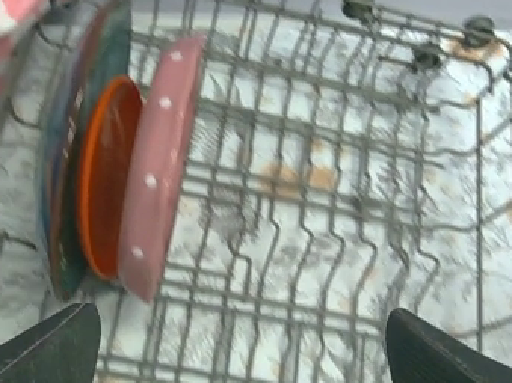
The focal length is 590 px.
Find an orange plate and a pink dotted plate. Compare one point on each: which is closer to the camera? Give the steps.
Orange plate: pixel (109, 140), depth ≈ 41.0 cm
Pink dotted plate: pixel (153, 189), depth ≈ 34.1 cm
Depths: 34.1 < 41.0
Closer: pink dotted plate
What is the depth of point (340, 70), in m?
0.62
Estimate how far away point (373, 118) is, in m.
0.61
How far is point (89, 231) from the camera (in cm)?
39.9
